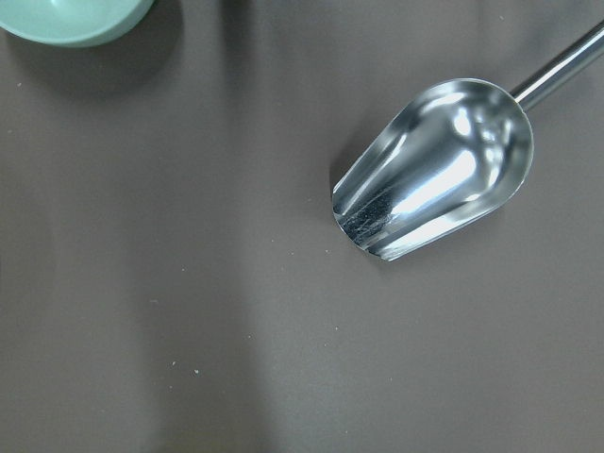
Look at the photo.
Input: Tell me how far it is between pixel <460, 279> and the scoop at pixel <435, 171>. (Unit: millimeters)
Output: around 92 mm
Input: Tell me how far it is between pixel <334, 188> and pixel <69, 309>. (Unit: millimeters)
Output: around 231 mm
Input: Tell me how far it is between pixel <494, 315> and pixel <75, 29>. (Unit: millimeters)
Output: around 388 mm
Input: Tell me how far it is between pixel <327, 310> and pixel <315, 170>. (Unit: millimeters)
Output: around 112 mm
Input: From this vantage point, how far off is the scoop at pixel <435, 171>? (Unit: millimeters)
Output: around 321 mm
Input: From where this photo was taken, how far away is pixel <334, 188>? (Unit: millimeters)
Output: around 330 mm
